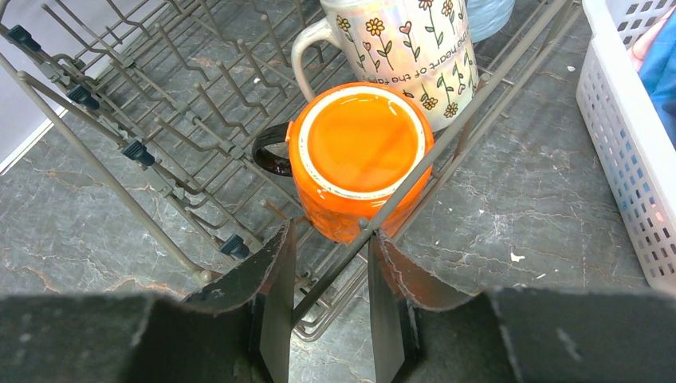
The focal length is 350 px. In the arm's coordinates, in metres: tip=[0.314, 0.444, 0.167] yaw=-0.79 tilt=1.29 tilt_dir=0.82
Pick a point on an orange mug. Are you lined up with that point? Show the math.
Orange mug: pixel (359, 140)
Where the gripper would land if it went straight down: (357, 284)
Gap right in the image ~ 0.012 m
Gap up in the image ~ 0.062 m
Image right, in the arm's axes = (cos(yaw), sin(yaw)) = (cos(-0.79), sin(-0.79)) = (0.704, -0.710)
Image up, in the arm's axes = (-sin(yaw), cos(yaw)) = (0.710, 0.704)
Move = gap right * image right + gap up * image up = 0.012 * (0.704, -0.710) + 0.062 * (0.710, 0.704) = (0.052, 0.035) m
Goal = tip + move = (0.314, 0.444) + (0.052, 0.035) = (0.366, 0.479) m
Distance to move = sqrt(0.052**2 + 0.035**2) = 0.063 m
Lined up (within 0.02 m)? 0.063 >= 0.02, so no
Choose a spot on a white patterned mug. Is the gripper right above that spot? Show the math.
White patterned mug: pixel (402, 37)
Where the gripper would land if it went straight down: (357, 284)
Gap right in the image ~ 0.040 m
Gap up in the image ~ 0.129 m
Image right, in the arm's axes = (cos(yaw), sin(yaw)) = (cos(-0.79), sin(-0.79)) = (0.704, -0.710)
Image up, in the arm's axes = (-sin(yaw), cos(yaw)) = (0.710, 0.704)
Move = gap right * image right + gap up * image up = 0.040 * (0.704, -0.710) + 0.129 * (0.710, 0.704) = (0.120, 0.062) m
Goal = tip + move = (0.314, 0.444) + (0.120, 0.062) = (0.434, 0.506) m
Distance to move = sqrt(0.120**2 + 0.062**2) = 0.135 m
Lined up (within 0.02 m)? 0.135 >= 0.02, so no
